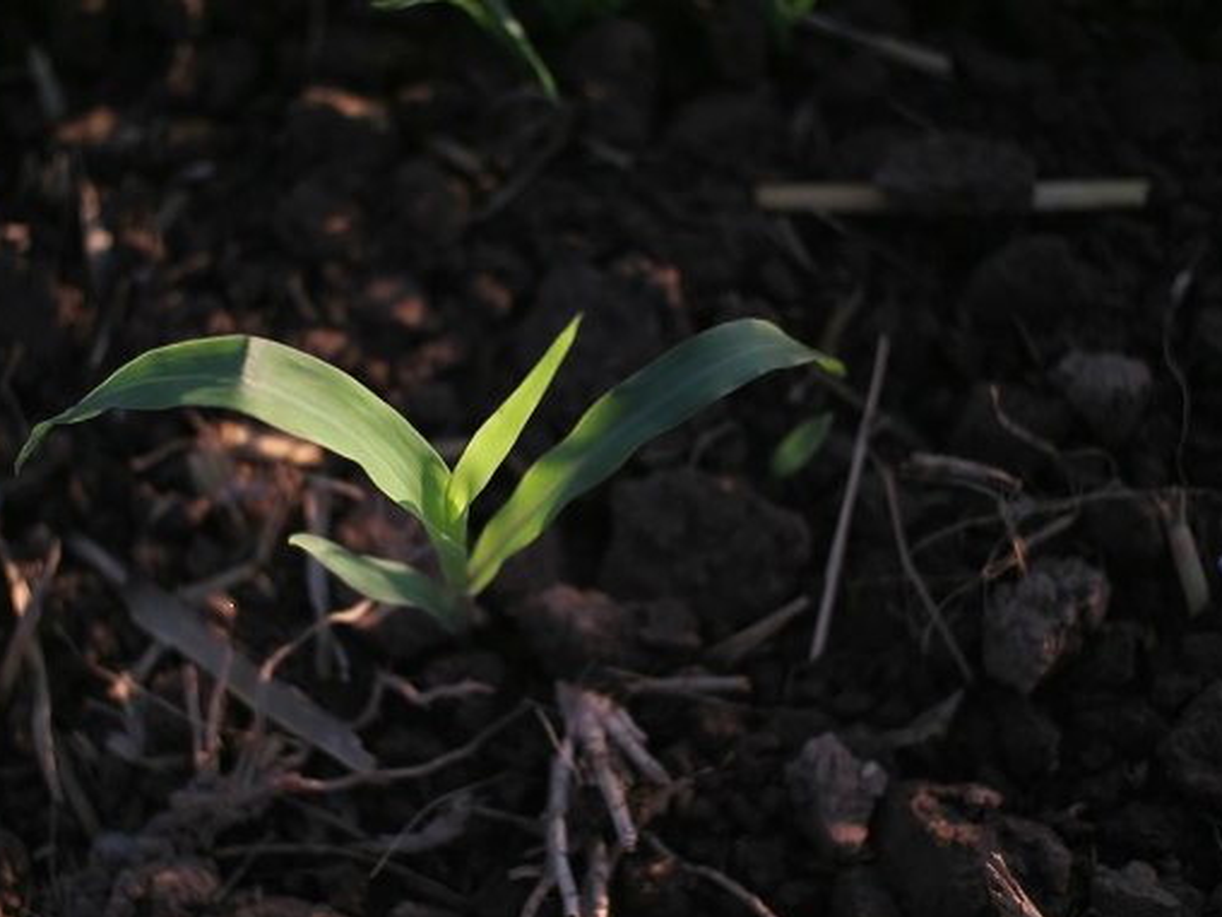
A ruler laid along the wooden stick near x=884, y=203 would read about 7.1 centimetres.
Relative to the camera, the wooden stick near x=884, y=203 sits at a depth of 40.1 centimetres.
